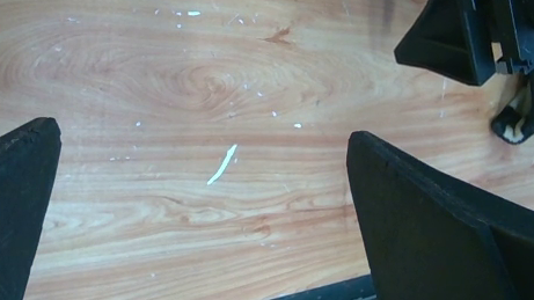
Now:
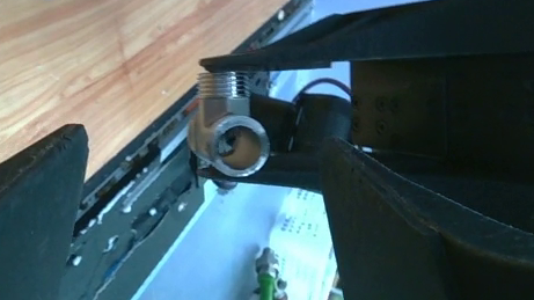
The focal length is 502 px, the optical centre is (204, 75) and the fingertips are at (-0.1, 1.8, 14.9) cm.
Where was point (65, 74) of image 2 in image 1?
[295, 190]
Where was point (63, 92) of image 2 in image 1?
[289, 203]
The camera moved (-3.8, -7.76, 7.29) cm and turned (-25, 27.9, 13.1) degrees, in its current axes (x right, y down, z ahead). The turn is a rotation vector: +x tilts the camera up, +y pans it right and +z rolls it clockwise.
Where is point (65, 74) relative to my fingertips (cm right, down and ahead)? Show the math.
Same point in image 1: (295, 190)
Lens distortion: small
Without the rotation = (295, 190) rotated by (25, -27.9, -13.1) degrees = (41, -30)
Parallax in y = -30 - 74 = -104 px
Pixels from centre = -30 - 75 = -105 px
Depth = (focal length · move down - pixels from centre · move ahead) / parallax = (502 · (-7.76) - (-105) · 7.29) / (-104) = (-3895.52 - (-765.45)) / (-104) = -3130.07 / (-104) = 30.1 cm
Right of the camera = (x - centre x) · depth / focal length = (65 - 204) · 30.1 / 502 = -8.3 cm
Down from the camera = (y - centre y) · depth / focal length = (74 - 75) · 30.1 / 502 = -0.1 cm
From the fingertips = (right, down, depth) - fingertips = (-8.3, -0.1, 30.1) - (-0.1, 1.8, 14.9) = (-8.2, -1.9, 15.2) cm
Would closing now pinch that exact spot? no
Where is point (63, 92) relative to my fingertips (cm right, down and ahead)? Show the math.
Same point in image 1: (289, 203)
Lens distortion: small
Without the rotation = (289, 203) rotated by (25, -27.9, -13.1) degrees = (38, -16)
Parallax in y = -16 - 92 = -108 px
Pixels from centre = -16 - 75 = -91 px
Depth = (focal length · move down - pixels from centre · move ahead) / parallax = (502 · (-7.76) - (-91) · 7.29) / (-108) = (-3895.52 - (-663.39)) / (-108) = -3232.13 / (-108) = 29.9 cm
Right of the camera = (x - centre x) · depth / focal length = (63 - 204) · 29.9 / 502 = -8.4 cm
Down from the camera = (y - centre y) · depth / focal length = (92 - 75) · 29.9 / 502 = 1.0 cm
From the fingertips = (right, down, depth) - fingertips = (-8.4, 1.0, 29.9) - (-0.1, 1.8, 14.9) = (-8.3, -0.8, 15.0) cm
Would closing now pinch that exact spot? no
